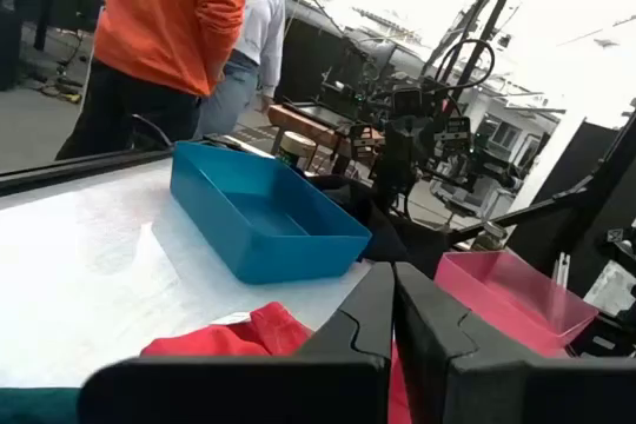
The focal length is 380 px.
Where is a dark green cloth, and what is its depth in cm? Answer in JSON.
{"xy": [11, 405], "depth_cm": 20.5}
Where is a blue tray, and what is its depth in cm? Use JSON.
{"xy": [257, 243], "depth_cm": 38.6}
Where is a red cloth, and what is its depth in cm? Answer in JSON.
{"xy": [272, 335], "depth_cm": 31.4}
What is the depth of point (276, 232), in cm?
54.9
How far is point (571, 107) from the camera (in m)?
3.651
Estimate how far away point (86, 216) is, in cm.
39.9
